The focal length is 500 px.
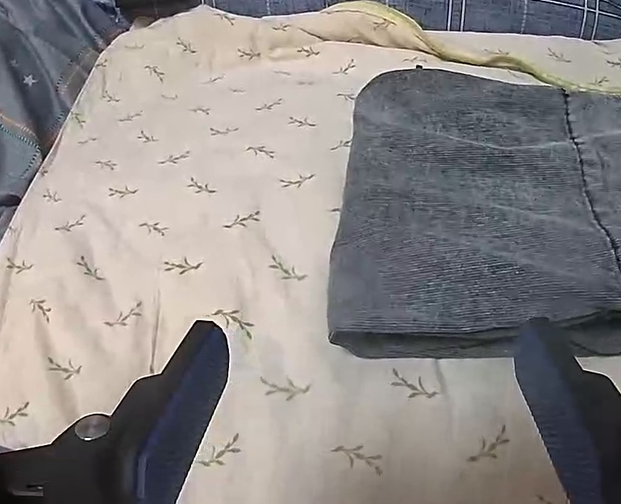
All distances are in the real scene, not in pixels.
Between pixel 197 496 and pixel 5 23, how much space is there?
552mm

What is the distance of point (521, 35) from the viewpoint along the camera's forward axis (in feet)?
1.575

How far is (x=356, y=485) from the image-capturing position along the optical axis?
231mm

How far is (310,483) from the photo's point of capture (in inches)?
9.24

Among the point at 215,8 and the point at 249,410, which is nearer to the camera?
the point at 249,410

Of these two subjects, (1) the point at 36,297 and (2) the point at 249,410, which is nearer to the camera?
(2) the point at 249,410

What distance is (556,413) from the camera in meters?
0.088

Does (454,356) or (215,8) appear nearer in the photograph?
(454,356)

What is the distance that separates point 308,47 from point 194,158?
20.6 cm

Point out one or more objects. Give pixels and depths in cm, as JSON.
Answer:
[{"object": "folded pants", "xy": [514, 221], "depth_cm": 24.7}]

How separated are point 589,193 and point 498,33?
1.056 feet

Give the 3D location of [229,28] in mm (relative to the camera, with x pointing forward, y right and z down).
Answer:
(506, -95, -243)

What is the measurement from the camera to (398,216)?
268 millimetres

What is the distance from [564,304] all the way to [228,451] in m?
0.186

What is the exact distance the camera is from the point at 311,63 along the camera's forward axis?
19.56 inches

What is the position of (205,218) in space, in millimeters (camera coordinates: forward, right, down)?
(345, -74, -22)

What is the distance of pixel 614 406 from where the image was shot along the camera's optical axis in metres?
0.077

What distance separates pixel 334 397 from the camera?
26.0 cm
